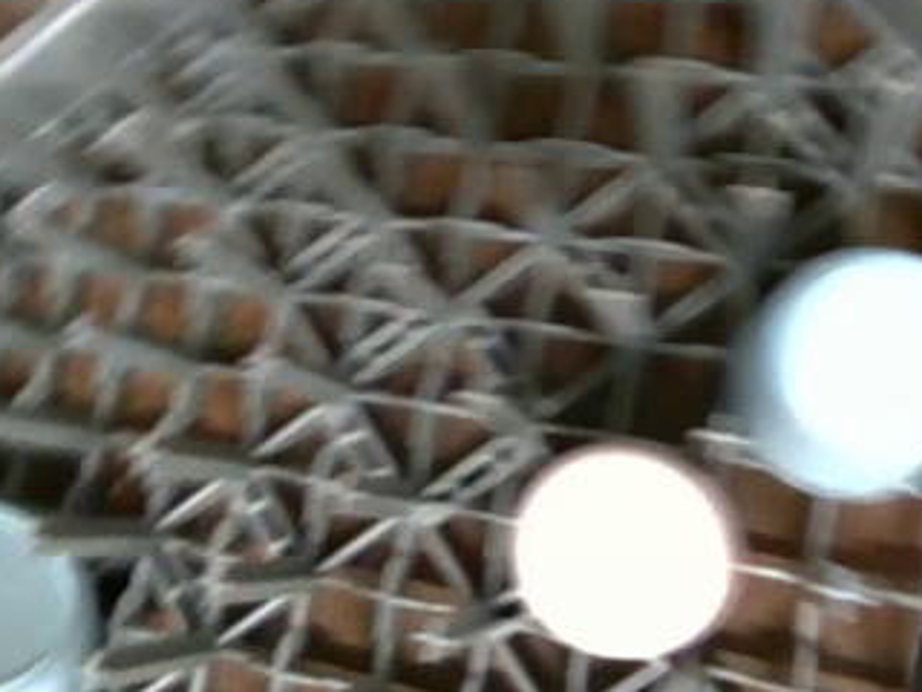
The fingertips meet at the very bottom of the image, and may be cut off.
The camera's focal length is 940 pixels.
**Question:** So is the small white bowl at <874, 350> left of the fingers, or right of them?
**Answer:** It's right for the small white bowl at <874, 350>.

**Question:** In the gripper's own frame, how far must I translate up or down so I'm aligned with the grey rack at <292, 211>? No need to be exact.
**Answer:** It's 5 centimetres down in the gripper's frame.

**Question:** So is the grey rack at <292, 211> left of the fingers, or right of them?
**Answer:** It's left for the grey rack at <292, 211>.

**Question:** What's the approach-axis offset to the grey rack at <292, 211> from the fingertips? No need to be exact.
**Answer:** 32 centimetres ahead.

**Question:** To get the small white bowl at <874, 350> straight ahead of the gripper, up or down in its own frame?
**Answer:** Move the gripper down.

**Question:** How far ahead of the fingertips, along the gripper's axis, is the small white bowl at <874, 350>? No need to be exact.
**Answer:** About 15 centimetres.

